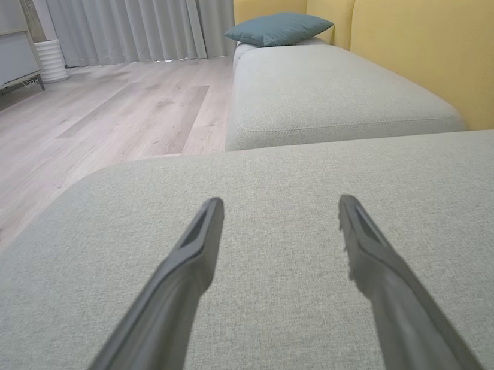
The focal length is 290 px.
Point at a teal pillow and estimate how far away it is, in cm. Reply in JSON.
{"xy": [283, 28], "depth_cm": 158.3}
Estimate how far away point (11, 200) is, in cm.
104.6
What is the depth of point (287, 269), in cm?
24.7
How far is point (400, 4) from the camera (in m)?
1.00
